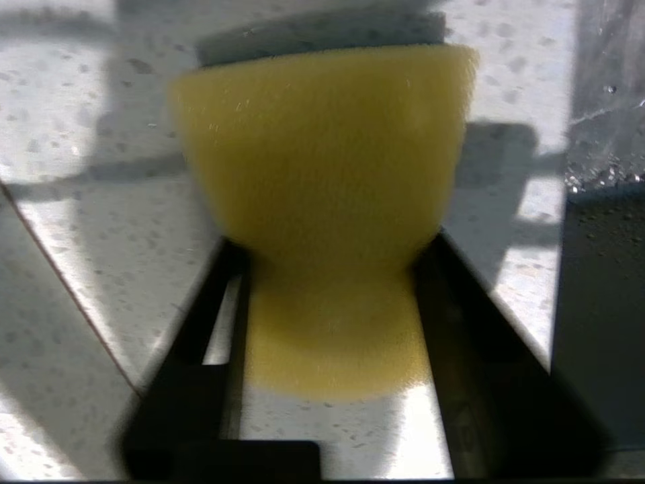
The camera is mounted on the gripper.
Input: Say the depth of the sponge at [324, 194]. I need it in centimeters. Tell me briefly.
Output: About 10.1 cm from the camera.
Input: Depth reading at pixel [99, 111], in centimeters? Tell me briefly.
Output: Close to 11.0 cm.
Input: What is the depth value of pixel [512, 365], in centimeters? Tell me briefly.
Output: Roughly 8.2 cm from the viewpoint.
Input: I'd like to know which is nearer the camera: pixel [102, 311] or pixel [329, 255]. Tell me briefly.
Output: It's pixel [329, 255].
